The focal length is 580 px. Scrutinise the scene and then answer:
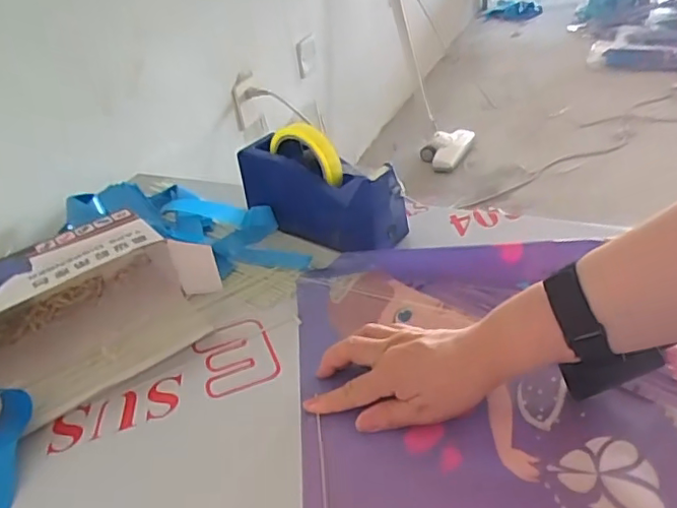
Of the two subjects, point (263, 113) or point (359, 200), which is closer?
point (359, 200)

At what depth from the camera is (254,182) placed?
700mm

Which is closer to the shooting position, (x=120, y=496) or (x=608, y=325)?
(x=608, y=325)

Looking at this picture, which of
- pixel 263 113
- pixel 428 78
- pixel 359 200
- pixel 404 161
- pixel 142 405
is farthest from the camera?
pixel 428 78

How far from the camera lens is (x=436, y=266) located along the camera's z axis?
600mm

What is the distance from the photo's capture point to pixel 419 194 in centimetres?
163.3

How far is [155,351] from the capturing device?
22.07 inches

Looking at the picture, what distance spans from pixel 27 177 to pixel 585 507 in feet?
3.010

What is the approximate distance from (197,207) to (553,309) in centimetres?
48.4

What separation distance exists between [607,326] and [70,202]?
0.666 m

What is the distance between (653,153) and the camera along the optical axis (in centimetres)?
162.4

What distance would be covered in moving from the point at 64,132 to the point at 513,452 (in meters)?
0.818

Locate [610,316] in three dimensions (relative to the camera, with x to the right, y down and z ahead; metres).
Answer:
(0.180, 0.041, 0.381)

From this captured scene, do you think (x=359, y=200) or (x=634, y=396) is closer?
(x=634, y=396)

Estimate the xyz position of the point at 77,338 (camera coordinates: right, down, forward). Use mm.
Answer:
(-261, 85, 589)

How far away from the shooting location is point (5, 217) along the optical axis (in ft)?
3.174

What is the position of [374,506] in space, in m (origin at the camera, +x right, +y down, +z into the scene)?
(0.025, 0.178, 0.410)

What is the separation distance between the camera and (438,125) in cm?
177.3

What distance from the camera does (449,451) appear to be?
0.434m

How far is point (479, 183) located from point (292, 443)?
4.286 feet

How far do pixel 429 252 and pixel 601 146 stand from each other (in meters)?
1.295

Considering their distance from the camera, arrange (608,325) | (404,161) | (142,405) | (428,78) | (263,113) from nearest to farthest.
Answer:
(608,325)
(142,405)
(263,113)
(404,161)
(428,78)

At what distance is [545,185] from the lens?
157.3 cm
